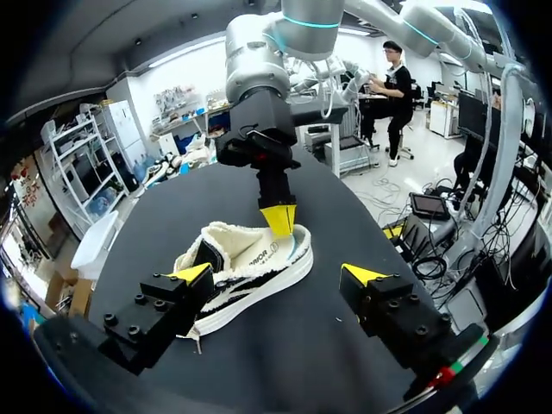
Operator: Please report how much more distance separates the camera from the spot at (x=429, y=222) than from the spot at (x=272, y=316). Give it in m.
Robot: I'd say 0.509 m.
Operator: How far into the scene is the spot at (x=130, y=178), counting from the camera? Give it in m.
Robot: Around 2.764 m.
Operator: Say which is nearer to the lens: the spot at (x=340, y=67) or the spot at (x=312, y=266).
Robot: The spot at (x=312, y=266) is closest.
Operator: Which of the spot at (x=282, y=219) and the spot at (x=420, y=122) is the camera farther from?
Robot: The spot at (x=420, y=122), I'd say.
Operator: I'd like to know the distance between the spot at (x=272, y=316) and the spot at (x=130, y=178). Give it in m.
Robot: roughly 3.950 m
Operator: What distance separates the spot at (x=429, y=222) from the spot at (x=312, y=266)? Give it in m.
Robot: About 0.886 m, straight-line.
